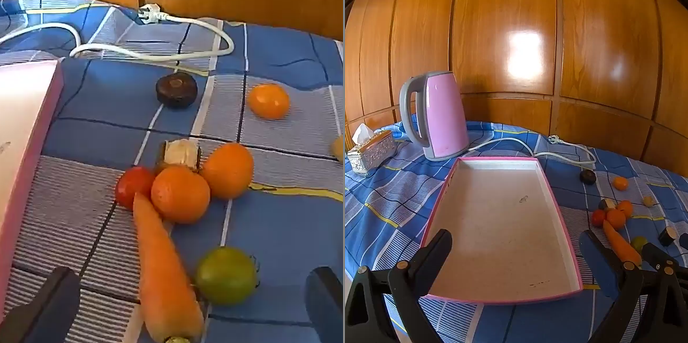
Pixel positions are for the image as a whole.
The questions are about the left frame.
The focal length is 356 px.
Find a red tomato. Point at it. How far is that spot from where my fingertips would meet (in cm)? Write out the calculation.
Where the fingertips would meet: pixel (194, 270), depth ~ 12.9 cm
Red tomato: pixel (134, 186), depth ~ 23.0 cm
Forward = object depth - fingertip depth = 23.0 - 12.9 = 10.1 cm
Right of the fingertips ~ -3.9 cm
Down from the fingertips ~ -2.7 cm
Straight-line distance = sqrt(forward**2 + right**2 + down**2) = sqrt(10.1**2 + (-3.9)**2 + (-2.7)**2) = 11.2 cm
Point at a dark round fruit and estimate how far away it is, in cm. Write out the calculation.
Pixel: (177, 89)
Edges: (156, 94), (197, 86)
Size in the image = sqrt((197 - 156)**2 + (94 - 86)**2) = 42 px
Real size ~ 4.0 cm
Distance from the camera = focal length * real size / size in the image = 356 * 4.0 / 42 = 33.9 cm
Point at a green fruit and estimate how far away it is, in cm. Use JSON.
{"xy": [226, 275], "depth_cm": 17.9}
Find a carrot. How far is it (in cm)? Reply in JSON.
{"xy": [167, 272], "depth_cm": 18.1}
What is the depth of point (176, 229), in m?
0.229
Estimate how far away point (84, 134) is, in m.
0.299
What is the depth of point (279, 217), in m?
0.238
